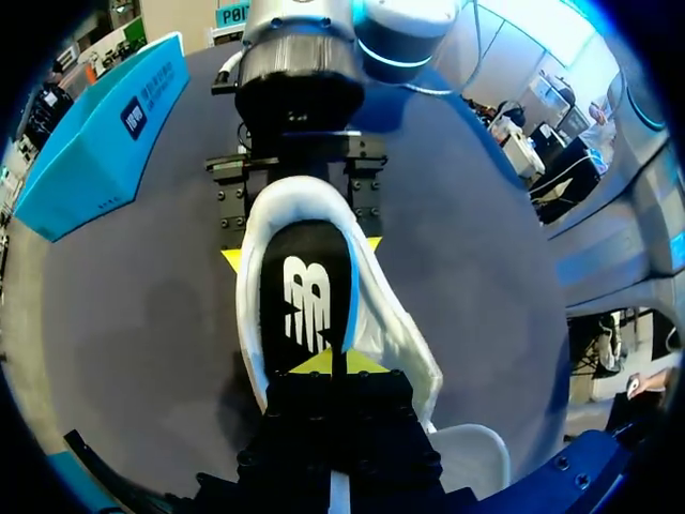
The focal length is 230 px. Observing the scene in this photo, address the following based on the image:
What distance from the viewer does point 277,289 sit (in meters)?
0.111

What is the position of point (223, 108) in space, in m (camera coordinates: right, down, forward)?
(-0.192, -0.251, 0.270)

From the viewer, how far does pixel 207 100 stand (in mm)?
276

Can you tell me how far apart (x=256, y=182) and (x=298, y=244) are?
0.162 metres

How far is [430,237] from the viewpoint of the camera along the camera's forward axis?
240 mm

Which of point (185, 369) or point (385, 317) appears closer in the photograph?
point (385, 317)

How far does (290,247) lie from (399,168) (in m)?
0.216

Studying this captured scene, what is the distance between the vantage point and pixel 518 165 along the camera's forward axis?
151.8cm

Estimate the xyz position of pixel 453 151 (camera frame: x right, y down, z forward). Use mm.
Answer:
(180, -177, 300)

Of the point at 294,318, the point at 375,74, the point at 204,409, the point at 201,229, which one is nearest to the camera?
the point at 294,318

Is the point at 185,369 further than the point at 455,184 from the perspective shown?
No

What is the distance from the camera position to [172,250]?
0.193 metres

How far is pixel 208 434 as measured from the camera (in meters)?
0.142

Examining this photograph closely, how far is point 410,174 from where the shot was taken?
266mm

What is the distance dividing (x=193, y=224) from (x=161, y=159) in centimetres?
15.2

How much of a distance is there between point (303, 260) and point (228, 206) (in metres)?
0.080

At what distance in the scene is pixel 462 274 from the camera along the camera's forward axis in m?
0.231
